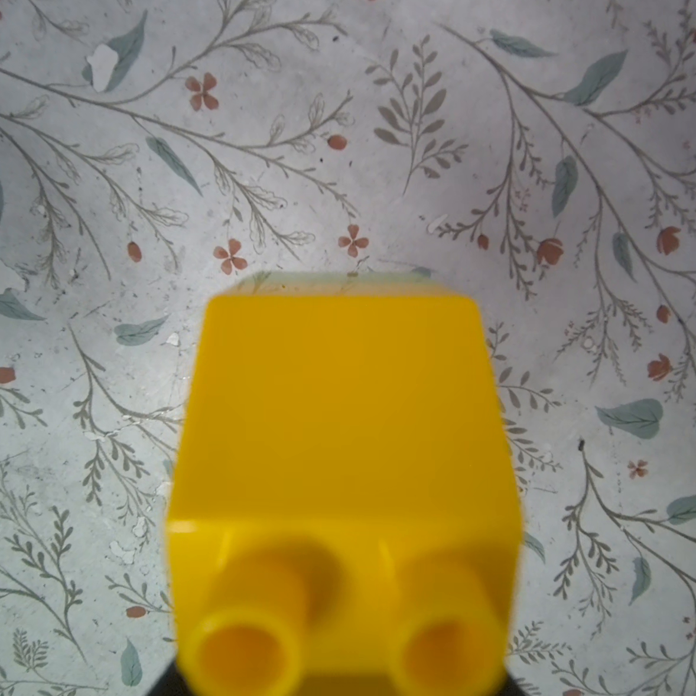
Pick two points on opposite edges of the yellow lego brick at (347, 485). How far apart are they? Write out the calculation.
True size ≈ 5.1 cm
Endpoints: (175, 485), (515, 485)
Apparent size = 515 − 175 = 340 px
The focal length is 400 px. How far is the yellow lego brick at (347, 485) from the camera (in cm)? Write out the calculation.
Depth = focal length × true size / apparent size = 400 × 5.1 / 340 = 6.0 cm
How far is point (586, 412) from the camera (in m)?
0.194
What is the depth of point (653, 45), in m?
0.163
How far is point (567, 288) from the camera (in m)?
0.182
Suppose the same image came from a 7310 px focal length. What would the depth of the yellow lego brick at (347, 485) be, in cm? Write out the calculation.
Depth = focal length × true size / apparent size = 7310 × 5.1 / 340 = 109.7 cm
